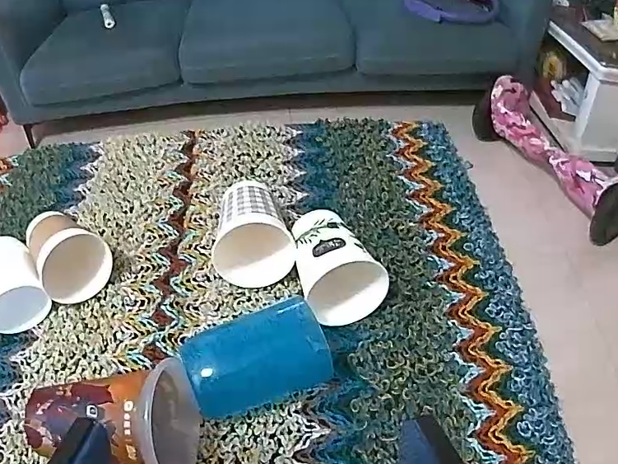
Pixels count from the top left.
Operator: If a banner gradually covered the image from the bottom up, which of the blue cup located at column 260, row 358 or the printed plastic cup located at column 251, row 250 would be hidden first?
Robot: The blue cup
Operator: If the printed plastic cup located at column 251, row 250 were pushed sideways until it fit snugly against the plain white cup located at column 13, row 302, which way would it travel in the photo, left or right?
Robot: Left
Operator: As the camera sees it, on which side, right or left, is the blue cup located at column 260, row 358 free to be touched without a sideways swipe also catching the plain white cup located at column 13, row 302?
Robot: Right
